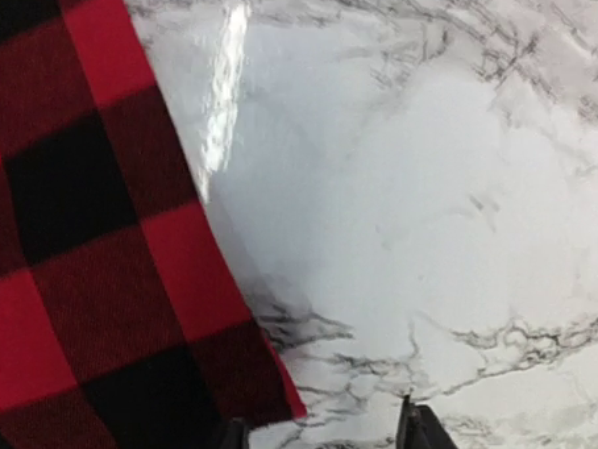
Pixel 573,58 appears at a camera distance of 6.4 inches.
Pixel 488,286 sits 6.3 inches from the camera.
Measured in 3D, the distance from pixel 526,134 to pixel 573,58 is 1.8 inches.
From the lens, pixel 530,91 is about 6.3 inches away.
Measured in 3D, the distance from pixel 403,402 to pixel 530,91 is 5.1 inches.
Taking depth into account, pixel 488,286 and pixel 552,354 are 2.0 inches apart.
